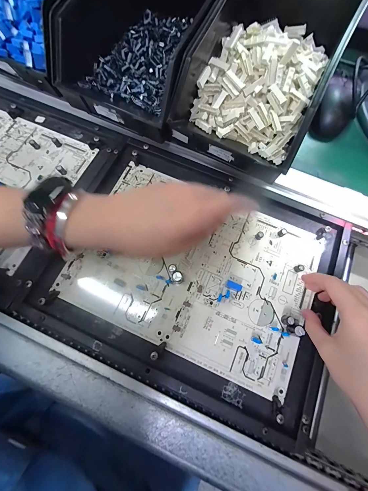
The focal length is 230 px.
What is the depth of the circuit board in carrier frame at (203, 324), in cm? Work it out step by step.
Edge pixels: (19, 267), (317, 401)
True size ≈ 40.0 cm
Apparent size = sqrt((317 - 19)^2 + (401 - 267)^2) = 327 px
Distance from the camera = focal length * true size / apparent size = 230 * 40.0 / 327 = 28.1 cm
